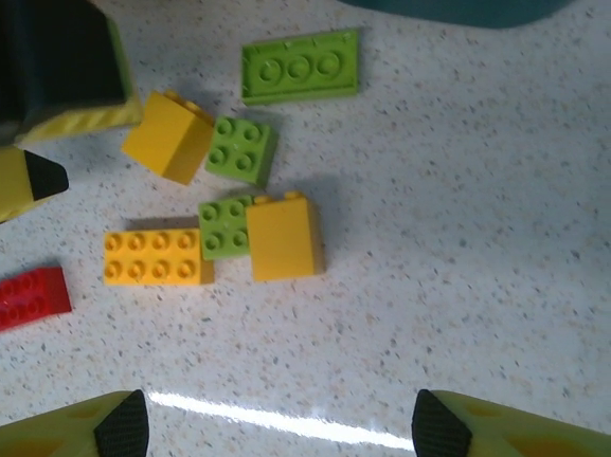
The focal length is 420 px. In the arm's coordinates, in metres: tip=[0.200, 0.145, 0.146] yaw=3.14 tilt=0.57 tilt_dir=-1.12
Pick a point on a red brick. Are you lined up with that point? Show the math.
Red brick: at (18, 302)
Going straight down, the gripper lands at: (348, 333)
Offset right in the picture ≈ -0.207 m
Offset up in the picture ≈ 0.018 m
Picture right, in the arm's axes = (cos(yaw), sin(yaw)) = (cos(3.14), sin(3.14)) = (-1.000, 0.002)
Picture up, in the arm's axes = (-sin(yaw), cos(yaw)) = (-0.002, -1.000)
Move = offset right × picture right + offset up × picture up = -0.207 × (-1.000, 0.002) + 0.018 × (-0.002, -1.000) = (0.207, -0.018) m
Goal = tip + move = (0.200, 0.145) + (0.207, -0.018) = (0.407, 0.127) m
Length of the move = √(0.207² + (-0.018)²) = 0.208 m
Lined up (within 0.02 m)? 0.208 ≥ 0.02, so no
